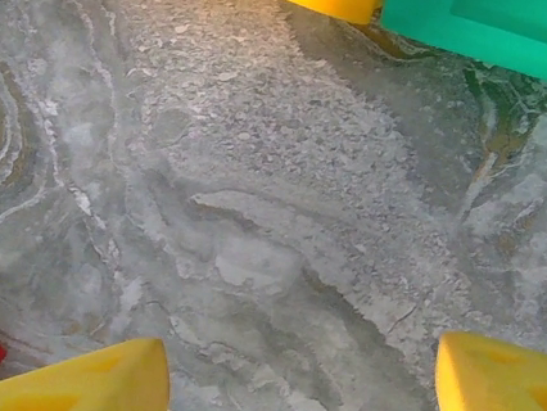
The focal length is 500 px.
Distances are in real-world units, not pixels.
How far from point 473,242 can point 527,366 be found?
7.1 centimetres

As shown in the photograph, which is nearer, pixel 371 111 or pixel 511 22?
pixel 511 22

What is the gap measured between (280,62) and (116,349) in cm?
10.1

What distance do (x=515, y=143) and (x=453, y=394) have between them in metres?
0.09

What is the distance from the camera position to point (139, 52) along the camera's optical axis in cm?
16.1

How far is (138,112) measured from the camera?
158 millimetres

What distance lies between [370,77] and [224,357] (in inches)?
3.68

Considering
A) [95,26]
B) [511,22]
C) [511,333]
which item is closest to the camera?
[511,22]

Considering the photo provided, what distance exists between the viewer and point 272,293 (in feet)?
0.48

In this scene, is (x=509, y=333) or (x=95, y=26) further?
(x=95, y=26)

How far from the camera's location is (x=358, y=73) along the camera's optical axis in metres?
0.15

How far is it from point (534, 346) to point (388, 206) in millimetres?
55

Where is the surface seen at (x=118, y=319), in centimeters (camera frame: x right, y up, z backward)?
(-4.5, -3.3, -15.0)

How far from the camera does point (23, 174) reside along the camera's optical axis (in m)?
0.16

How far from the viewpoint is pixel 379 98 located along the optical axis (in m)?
0.15

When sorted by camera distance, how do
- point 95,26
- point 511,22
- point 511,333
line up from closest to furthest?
point 511,22 < point 511,333 < point 95,26

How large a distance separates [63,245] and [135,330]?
1.34 inches

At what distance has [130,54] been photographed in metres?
0.16

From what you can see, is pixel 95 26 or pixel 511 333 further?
pixel 95 26

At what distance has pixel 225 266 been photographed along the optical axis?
0.488 feet

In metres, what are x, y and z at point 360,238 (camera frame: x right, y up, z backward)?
(0.025, -0.009, -0.146)

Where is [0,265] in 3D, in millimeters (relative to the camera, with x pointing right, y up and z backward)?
(-82, -18, -156)

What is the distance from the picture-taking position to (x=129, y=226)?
153 mm
